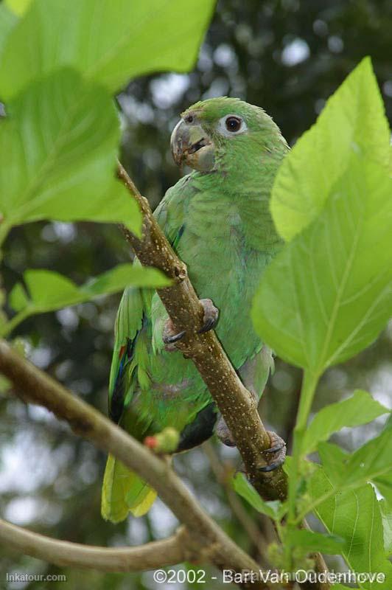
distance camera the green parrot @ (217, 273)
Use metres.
~0.794 metres
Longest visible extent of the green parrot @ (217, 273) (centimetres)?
~34.0 centimetres
